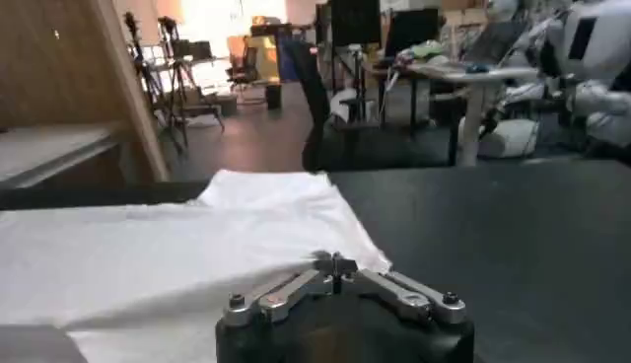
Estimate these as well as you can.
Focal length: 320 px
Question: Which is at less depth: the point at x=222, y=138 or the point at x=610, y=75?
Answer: The point at x=610, y=75.

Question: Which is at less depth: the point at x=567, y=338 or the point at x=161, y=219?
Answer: The point at x=567, y=338.

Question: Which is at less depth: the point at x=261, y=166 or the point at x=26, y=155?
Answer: The point at x=26, y=155.

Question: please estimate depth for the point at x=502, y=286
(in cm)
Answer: About 27.8 cm.

